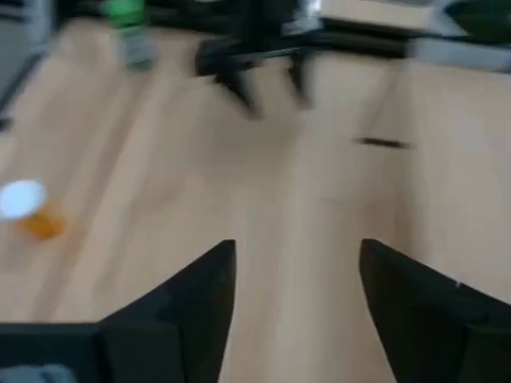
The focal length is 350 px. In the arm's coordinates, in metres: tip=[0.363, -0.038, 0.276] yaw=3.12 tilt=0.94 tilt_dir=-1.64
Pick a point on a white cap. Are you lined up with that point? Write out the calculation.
White cap: at (18, 200)
Going straight down, the gripper lands at: (256, 367)
Error right in the image ~ -0.250 m
Error up in the image ~ 0.143 m
Image right, in the arm's axes = (cos(yaw), sin(yaw)) = (cos(3.12), sin(3.12)) = (-1.000, 0.022)
Image up, in the arm's axes = (-sin(yaw), cos(yaw)) = (-0.022, -1.000)
Move = error right * image right + error up * image up = -0.250 * (-1.000, 0.022) + 0.143 * (-0.022, -1.000) = (0.247, -0.148) m
Target = tip + move = (0.363, -0.038) + (0.247, -0.148) = (0.610, -0.186) m
Distance to move = sqrt(0.247**2 + (-0.148)**2) = 0.288 m
Lined up (within 0.02 m)? 0.288 >= 0.02, so no
